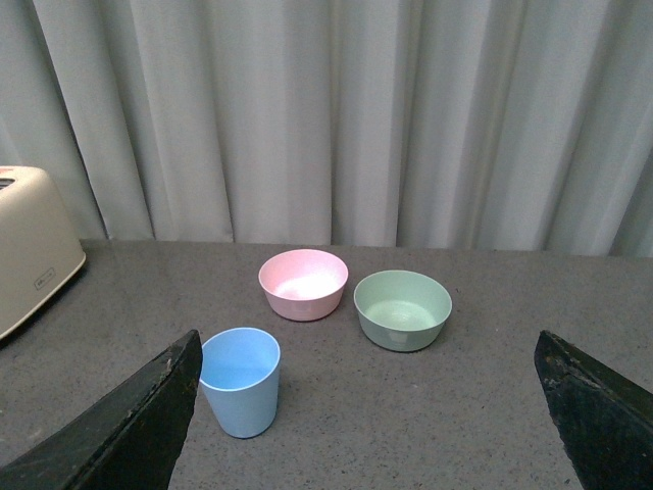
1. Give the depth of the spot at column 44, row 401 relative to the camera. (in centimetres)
42.5
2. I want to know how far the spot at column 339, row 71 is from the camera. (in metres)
0.594
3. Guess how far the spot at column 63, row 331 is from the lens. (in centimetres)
51.9
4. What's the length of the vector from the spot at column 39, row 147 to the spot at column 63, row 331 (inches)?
11.8
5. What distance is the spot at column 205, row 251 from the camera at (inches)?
27.0
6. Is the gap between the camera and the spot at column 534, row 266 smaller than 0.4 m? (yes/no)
no
